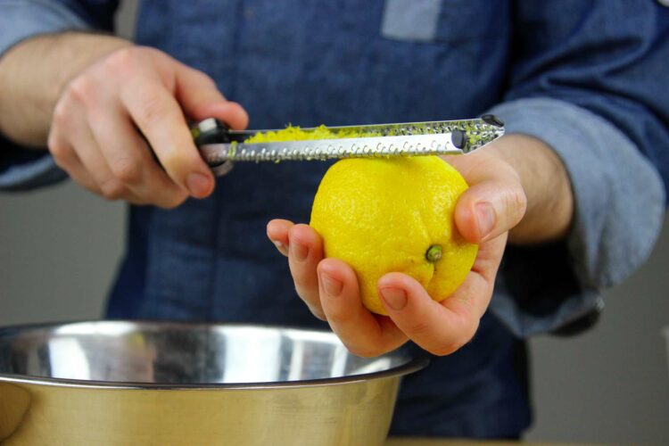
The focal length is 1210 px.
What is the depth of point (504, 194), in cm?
58.2
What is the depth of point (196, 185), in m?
0.754
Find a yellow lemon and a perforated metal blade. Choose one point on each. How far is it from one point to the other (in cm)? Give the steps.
Yellow lemon: pixel (393, 222), depth ≈ 58.7 cm
Perforated metal blade: pixel (351, 147), depth ≈ 59.3 cm
Gap in the image plane ≈ 4.2 cm
Depth gap = 59.3 − 58.7 = 0.6 cm
Straight-line distance = √(gap in the image plane² + depth gap²) = √(4.2² + 0.6²) = 4.2 cm
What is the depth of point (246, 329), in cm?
77.2
